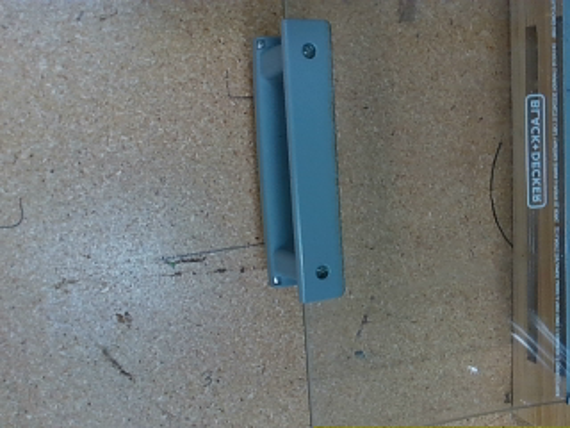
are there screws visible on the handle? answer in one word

yes

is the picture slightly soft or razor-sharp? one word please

soft

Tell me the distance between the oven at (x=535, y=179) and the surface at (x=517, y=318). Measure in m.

approximately 0.096 meters

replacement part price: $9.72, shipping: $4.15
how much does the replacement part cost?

the replacement part costs $9.72.

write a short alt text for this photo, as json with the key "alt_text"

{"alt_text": "a grey handle on a clear panel with a black+decker label, above a speckled tan surface"}

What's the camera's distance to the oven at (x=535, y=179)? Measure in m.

approximately 0.342 meters

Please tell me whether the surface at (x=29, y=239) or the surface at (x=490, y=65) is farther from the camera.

the surface at (x=490, y=65)

